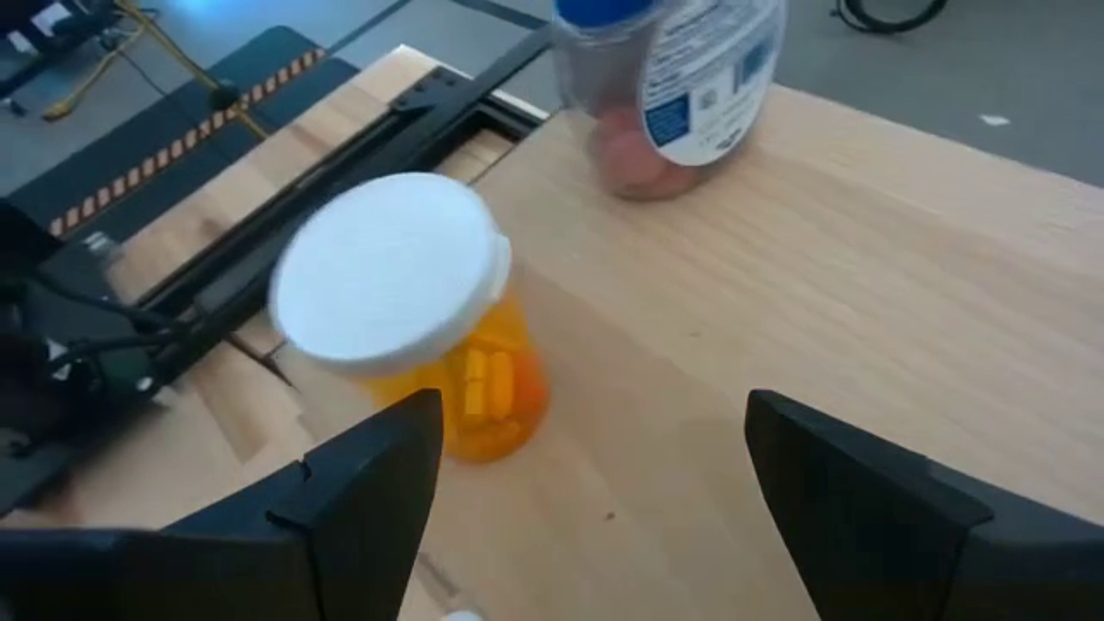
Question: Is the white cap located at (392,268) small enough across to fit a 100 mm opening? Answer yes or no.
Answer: Yes.

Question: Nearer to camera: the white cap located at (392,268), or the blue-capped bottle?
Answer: The white cap.

